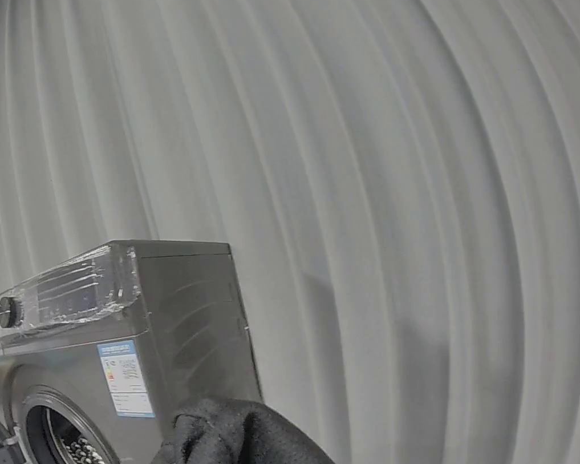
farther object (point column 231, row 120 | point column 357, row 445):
Point column 231, row 120
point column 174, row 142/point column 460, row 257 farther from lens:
Point column 174, row 142
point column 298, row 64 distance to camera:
0.743 metres
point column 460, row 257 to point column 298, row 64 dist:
0.575 metres
